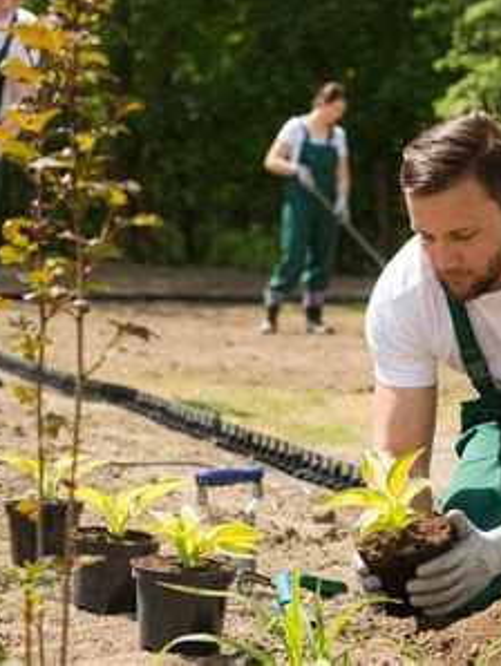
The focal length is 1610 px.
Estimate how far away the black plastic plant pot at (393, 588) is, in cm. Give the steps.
Edges: (397, 566), (397, 616)
True size ≈ 10.1 cm
Size in the image = 616 - 566 = 50 px
Depth = focal length * true size / size in the image = 1610 * 10.1 / 50 = 325.2 cm
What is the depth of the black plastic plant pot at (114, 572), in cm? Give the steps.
Edges: (102, 526), (102, 615)
True size ≈ 19.2 cm
Size in the image = 615 - 526 = 89 px
Depth = focal length * true size / size in the image = 1610 * 19.2 / 89 = 347.3 cm
